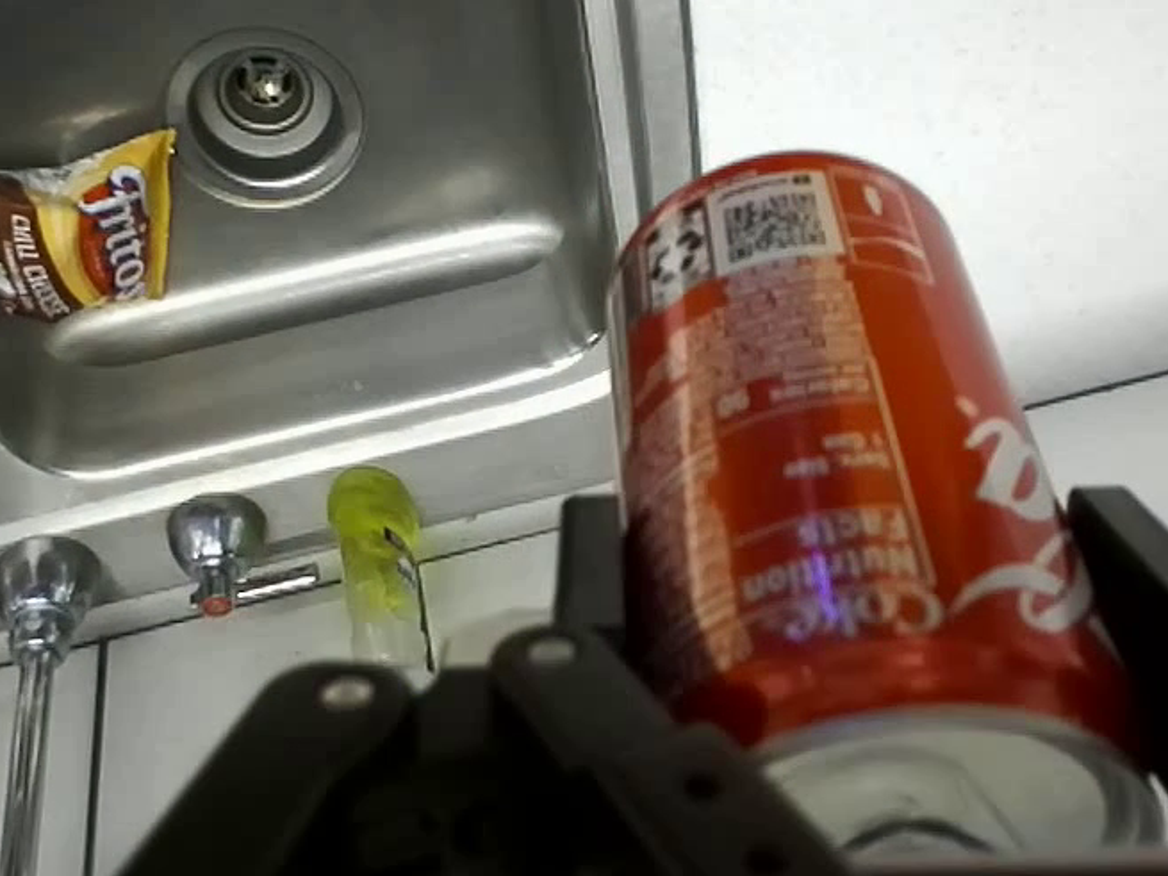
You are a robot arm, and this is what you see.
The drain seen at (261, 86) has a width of 0.107 m.
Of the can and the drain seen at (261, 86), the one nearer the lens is the can.
